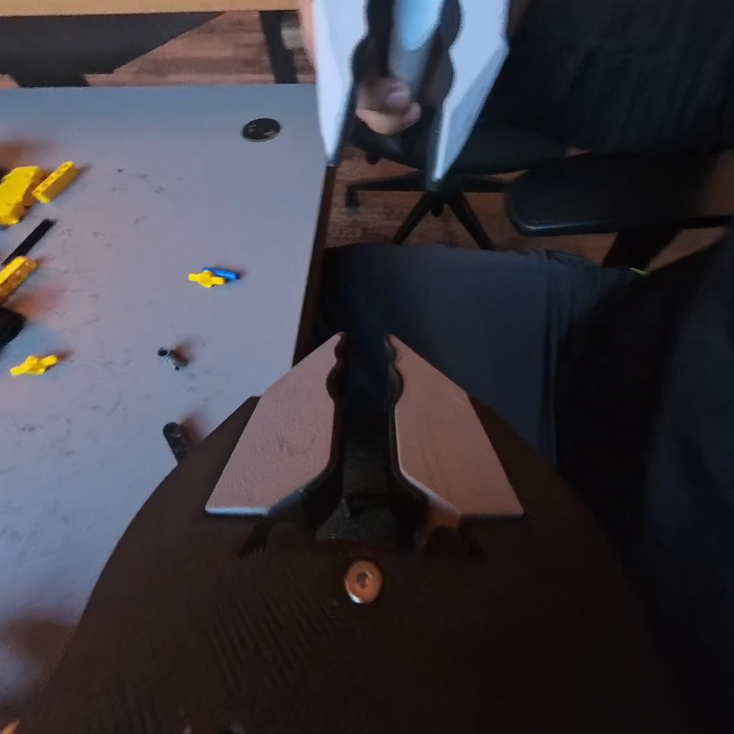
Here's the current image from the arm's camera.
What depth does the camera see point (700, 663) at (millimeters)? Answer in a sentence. In this image, the depth of point (700, 663) is roughly 152 millimeters.
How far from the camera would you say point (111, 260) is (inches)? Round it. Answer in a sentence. The camera sees point (111, 260) at a depth of 8 inches.
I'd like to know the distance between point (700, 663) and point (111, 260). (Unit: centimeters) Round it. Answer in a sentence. The segment joining point (700, 663) and point (111, 260) has a length of 41 centimeters.
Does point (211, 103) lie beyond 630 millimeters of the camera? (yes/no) no
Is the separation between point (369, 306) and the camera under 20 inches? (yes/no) yes
